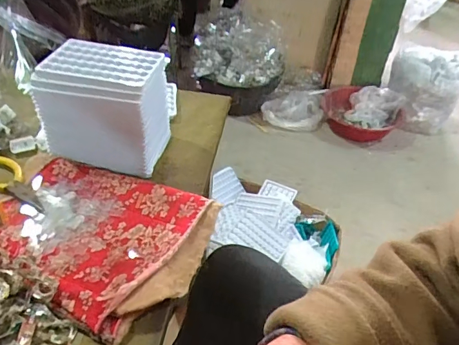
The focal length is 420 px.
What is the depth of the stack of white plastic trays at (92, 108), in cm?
49.6
